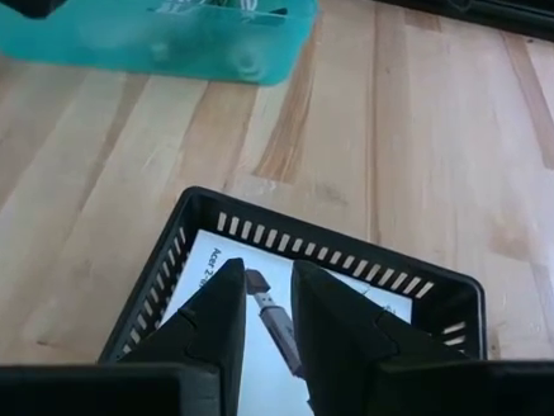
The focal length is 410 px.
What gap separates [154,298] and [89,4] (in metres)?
0.219

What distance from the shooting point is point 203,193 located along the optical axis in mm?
207

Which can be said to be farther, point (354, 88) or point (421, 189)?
point (354, 88)

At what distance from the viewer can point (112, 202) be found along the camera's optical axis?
254 millimetres

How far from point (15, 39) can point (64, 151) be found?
10.7cm

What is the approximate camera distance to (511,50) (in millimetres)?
450

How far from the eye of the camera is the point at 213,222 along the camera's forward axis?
21.4 cm

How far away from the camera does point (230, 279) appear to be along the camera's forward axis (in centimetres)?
9.0

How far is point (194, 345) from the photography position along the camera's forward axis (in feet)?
0.203

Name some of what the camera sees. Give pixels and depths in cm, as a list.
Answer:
- black basket [429, 296]: 21.8 cm
- white card [257, 378]: 18.1 cm

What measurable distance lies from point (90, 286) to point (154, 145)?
0.111 meters

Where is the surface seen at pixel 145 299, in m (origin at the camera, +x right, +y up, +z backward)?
(-0.058, -0.040, -0.176)

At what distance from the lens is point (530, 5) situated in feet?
1.587

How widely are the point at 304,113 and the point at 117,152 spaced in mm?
150

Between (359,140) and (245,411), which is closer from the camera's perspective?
(245,411)

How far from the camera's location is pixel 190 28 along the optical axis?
0.980ft

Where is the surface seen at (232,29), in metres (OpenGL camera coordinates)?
(-0.033, 0.132, -0.303)

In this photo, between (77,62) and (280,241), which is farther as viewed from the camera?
(77,62)
